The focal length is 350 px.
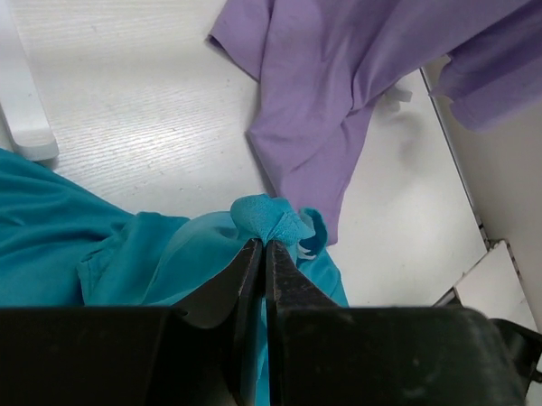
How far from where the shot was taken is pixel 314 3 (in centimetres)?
47.1

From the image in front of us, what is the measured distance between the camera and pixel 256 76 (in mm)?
438

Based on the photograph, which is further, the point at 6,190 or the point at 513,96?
the point at 513,96

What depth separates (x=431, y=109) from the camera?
62.1 centimetres

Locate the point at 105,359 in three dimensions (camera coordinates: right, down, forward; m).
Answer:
(-0.014, 0.014, 0.031)

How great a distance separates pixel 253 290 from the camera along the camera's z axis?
0.339 feet

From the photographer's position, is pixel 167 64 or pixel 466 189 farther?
pixel 466 189

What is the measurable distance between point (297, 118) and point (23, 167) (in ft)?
0.935

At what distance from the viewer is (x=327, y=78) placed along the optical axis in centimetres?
46.1

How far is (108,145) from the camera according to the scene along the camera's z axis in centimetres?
34.3

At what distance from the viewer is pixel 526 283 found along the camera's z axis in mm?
670

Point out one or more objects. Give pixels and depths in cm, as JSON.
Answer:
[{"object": "t-shirt", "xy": [274, 218], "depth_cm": 15.1}]

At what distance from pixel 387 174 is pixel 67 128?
1.388ft

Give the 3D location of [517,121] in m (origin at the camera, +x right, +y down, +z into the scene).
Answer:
(0.414, -0.137, 0.581)

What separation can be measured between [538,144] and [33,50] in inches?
27.69

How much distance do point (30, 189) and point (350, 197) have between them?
368mm

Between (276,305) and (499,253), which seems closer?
(276,305)

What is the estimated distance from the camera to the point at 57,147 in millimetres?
303
